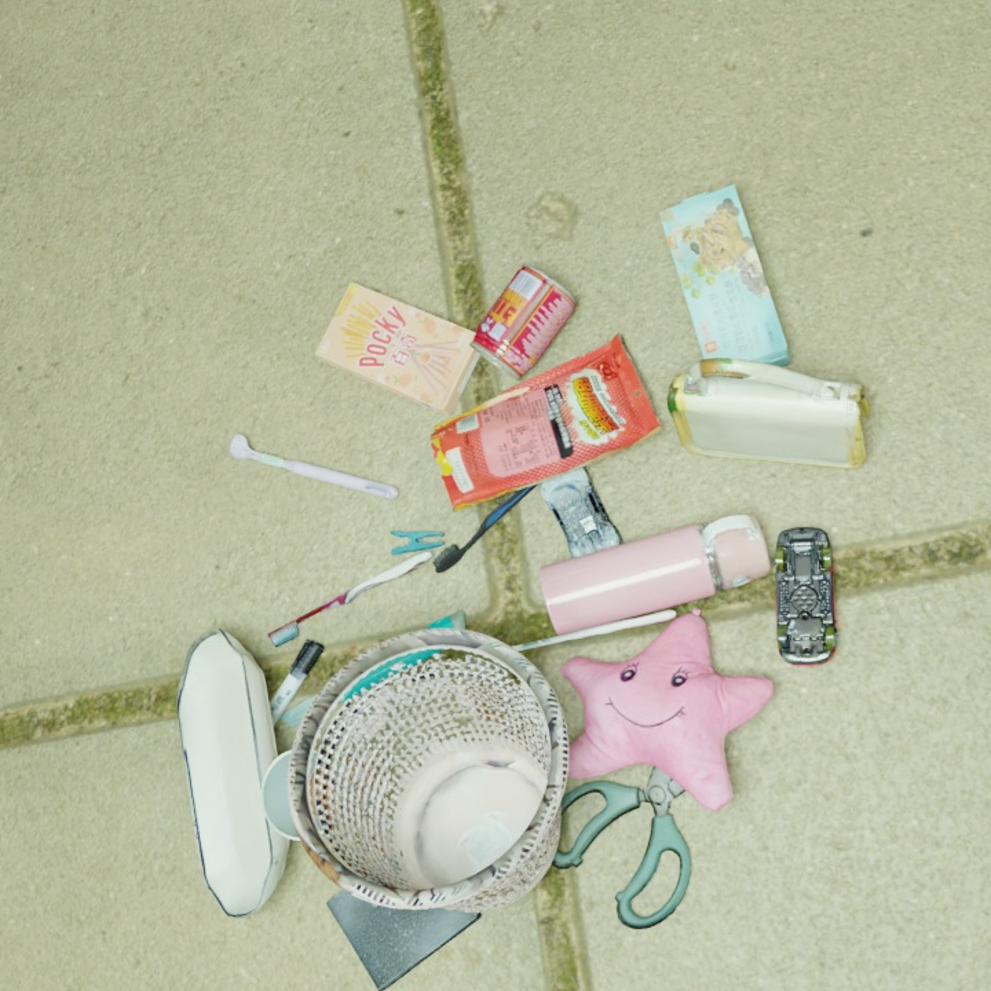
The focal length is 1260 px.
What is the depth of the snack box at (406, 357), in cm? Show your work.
Opposite edges: (330, 320), (467, 380)
Actual span across the line of sight ≈ 15.0 cm
Apparent span = sqrt((467 - 330)^2 + (380 - 320)^2) = 150 px
Depth = focal length * actual span / apparent span = 1260 * 15.0 / 150 = 126.0 cm
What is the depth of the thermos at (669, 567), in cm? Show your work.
Opposite edges: (545, 604), (766, 542)
Actual span across the line of sight ≈ 20.2 cm
Apparent span = sqrt((766 - 545)^2 + (604 - 542)^2) = 230 px
Depth = focal length * actual span / apparent span = 1260 * 20.2 / 230 = 110.7 cm
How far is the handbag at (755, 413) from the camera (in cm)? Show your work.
Opposite edges: (667, 402), (863, 420)
Actual span across the line of sight ≈ 16.7 cm
Apparent span = sqrt((863 - 667)^2 + (420 - 402)^2) = 197 px
Depth = focal length * actual span / apparent span = 1260 * 16.7 / 197 = 106.8 cm
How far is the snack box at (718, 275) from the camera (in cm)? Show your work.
Opposite edges: (698, 194), (750, 361)
Actual span across the line of sight ≈ 16.1 cm
Apparent span = sqrt((750 - 698)^2 + (361 - 194)^2) = 175 px
Depth = focal length * actual span / apparent span = 1260 * 16.1 / 175 = 115.9 cm
